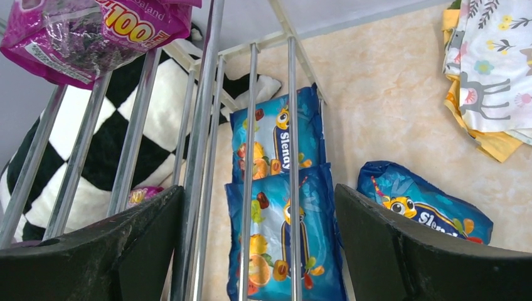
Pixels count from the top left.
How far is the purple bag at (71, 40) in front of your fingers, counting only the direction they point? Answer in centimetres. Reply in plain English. The approach depth from the fingertips to the purple bag at (71, 40) is about 10.0 centimetres.
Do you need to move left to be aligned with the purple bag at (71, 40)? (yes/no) Yes.
